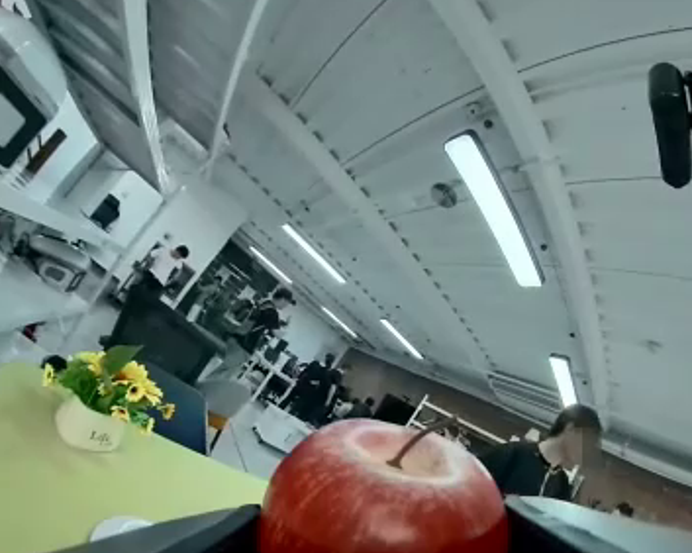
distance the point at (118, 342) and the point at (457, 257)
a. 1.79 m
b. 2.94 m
b
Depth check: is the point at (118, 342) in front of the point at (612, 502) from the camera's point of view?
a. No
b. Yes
b
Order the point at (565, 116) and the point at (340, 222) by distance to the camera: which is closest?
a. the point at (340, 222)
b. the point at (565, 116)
b
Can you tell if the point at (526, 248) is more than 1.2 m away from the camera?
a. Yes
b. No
a
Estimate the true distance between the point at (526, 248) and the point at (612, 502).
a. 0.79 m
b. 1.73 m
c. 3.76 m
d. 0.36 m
c
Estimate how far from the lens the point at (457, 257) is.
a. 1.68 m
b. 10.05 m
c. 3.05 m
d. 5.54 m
c
